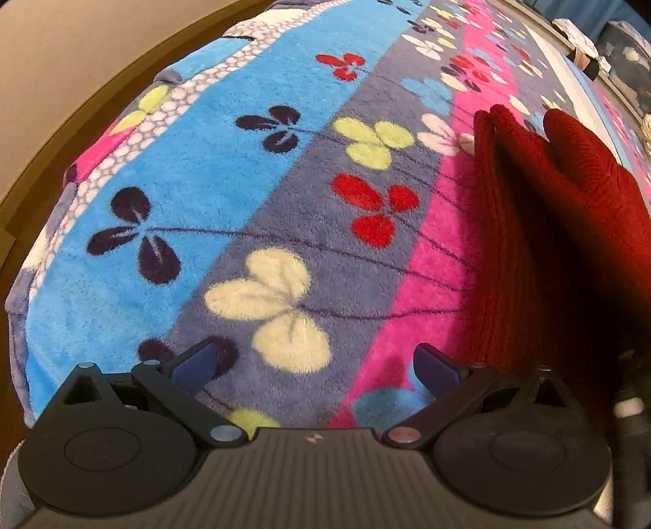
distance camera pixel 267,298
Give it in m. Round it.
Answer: about 0.16 m
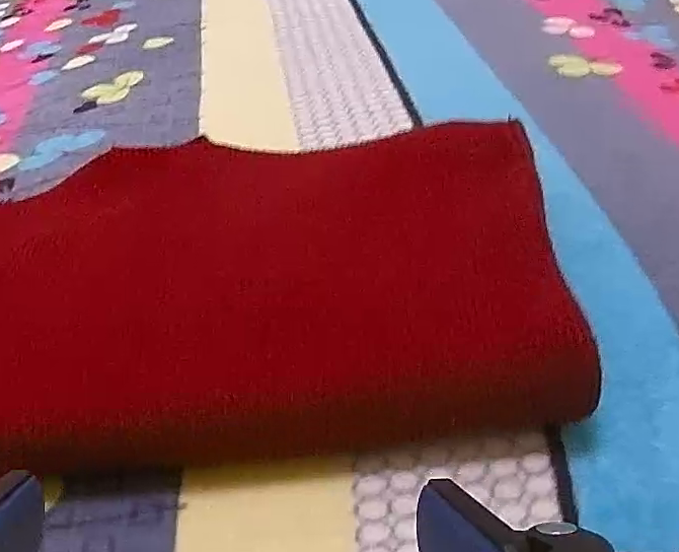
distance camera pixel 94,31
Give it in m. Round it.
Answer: about 1.00 m
